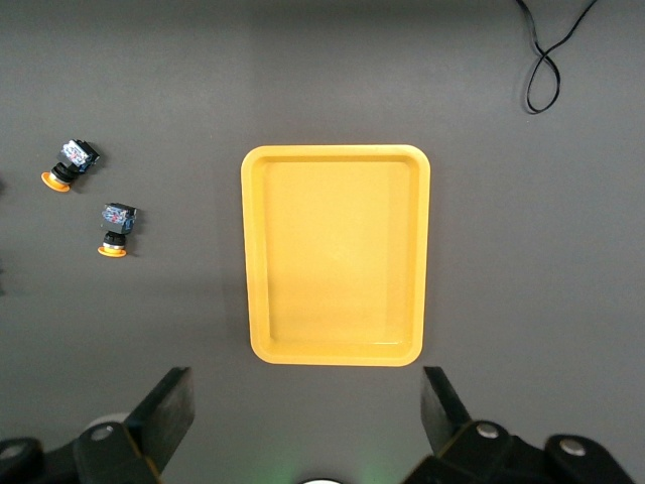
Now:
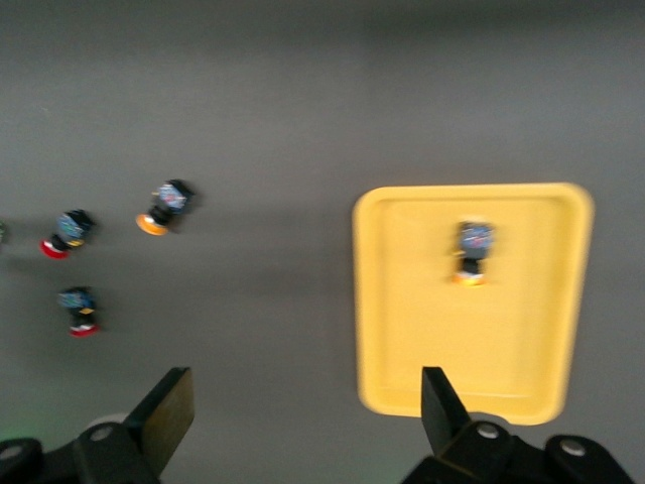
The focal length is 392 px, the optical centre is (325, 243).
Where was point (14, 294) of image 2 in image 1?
out of view
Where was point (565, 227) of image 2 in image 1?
[415, 184]
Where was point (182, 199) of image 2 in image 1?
[87, 157]
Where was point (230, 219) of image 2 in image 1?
[132, 178]
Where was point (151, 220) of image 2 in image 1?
[57, 177]
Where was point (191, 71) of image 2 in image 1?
[100, 43]
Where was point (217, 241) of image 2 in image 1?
[119, 200]
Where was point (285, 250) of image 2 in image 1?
[182, 208]
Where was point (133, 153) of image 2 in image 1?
[42, 116]
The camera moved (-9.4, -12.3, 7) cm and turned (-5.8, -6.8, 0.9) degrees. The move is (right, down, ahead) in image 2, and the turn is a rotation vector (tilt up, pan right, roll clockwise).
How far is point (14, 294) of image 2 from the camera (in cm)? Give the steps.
Match in image 1: out of view, so can't triangulate
Estimated depth ≈ 66.0 cm
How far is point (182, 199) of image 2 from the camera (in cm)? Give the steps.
Match in image 1: (87, 157)
Lens distortion: small
Corrected for the turn = (87, 157) rotated by (5.8, 6.8, -0.9) degrees = (140, 124)
Shift in y = 124 - 199 = -75 px
Pixels from centre = 124 - 243 = -119 px
Depth = (focal length · move down - pixels from centre · move ahead) / shift = (392 · (-12.3) - (-119) · 7) / (-75) = (-4821.6 - (-833)) / (-75) = -3988.6 / (-75) = 53.2 cm
